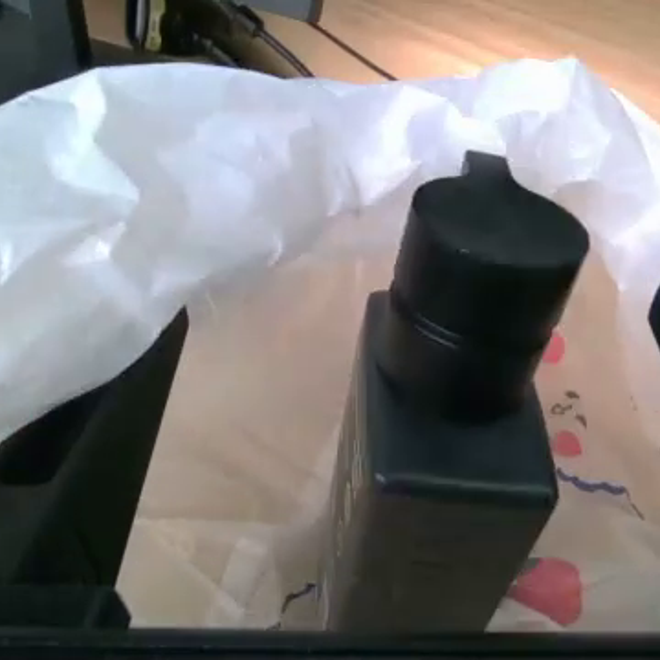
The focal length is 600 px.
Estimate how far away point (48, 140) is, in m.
0.09
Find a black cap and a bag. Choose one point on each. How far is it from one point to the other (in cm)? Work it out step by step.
Black cap: pixel (494, 250), depth ≈ 9.1 cm
Bag: pixel (164, 186), depth ≈ 9.9 cm
Gap across the image ≈ 5.4 cm
Depth gap = 9.9 - 9.1 = 0.8 cm
Distance = √(gap across the image² + depth gap²) = √(5.4² + 0.8²) = 5.5 cm
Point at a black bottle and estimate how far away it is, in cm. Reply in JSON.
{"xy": [444, 477], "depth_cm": 9.9}
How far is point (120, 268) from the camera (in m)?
0.09
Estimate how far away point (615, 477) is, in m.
0.24
